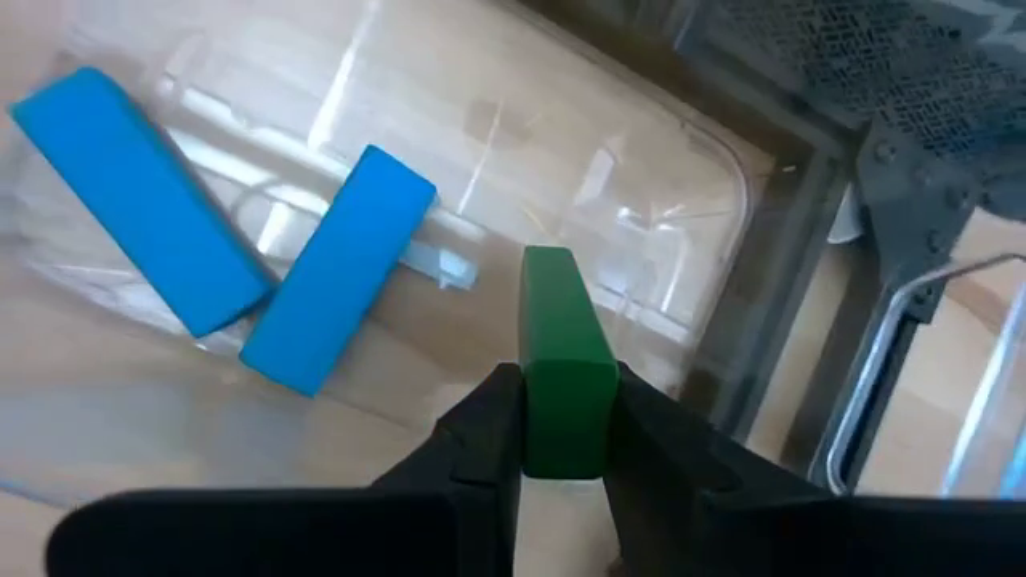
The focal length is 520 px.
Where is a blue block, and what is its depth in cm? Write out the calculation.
Location: (113, 157)
Edge pixels: (53, 84), (242, 312)
Size in the image = sqrt((242 - 53)^2 + (312 - 84)^2) = 296 px
Real size: about 7.6 cm
Distance from the camera = focal length * real size / size in the image = 520 * 7.6 / 296 = 13.4 cm
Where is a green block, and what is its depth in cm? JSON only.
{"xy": [568, 363], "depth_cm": 8.6}
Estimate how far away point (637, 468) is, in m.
0.079
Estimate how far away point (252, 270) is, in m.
0.151
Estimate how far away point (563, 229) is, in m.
0.190
